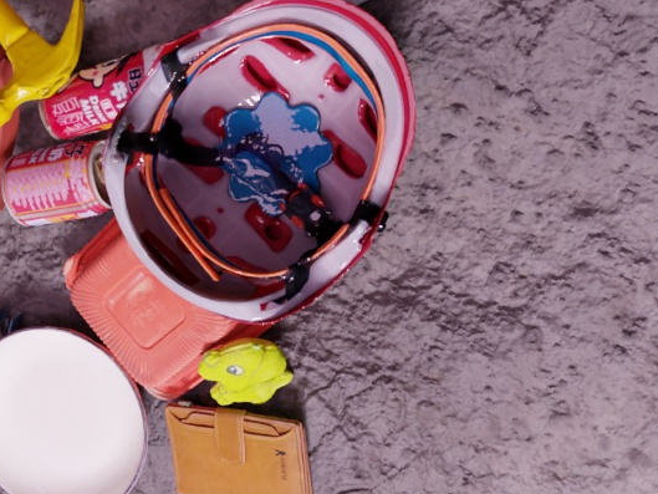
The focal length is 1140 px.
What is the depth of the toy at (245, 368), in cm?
97.4
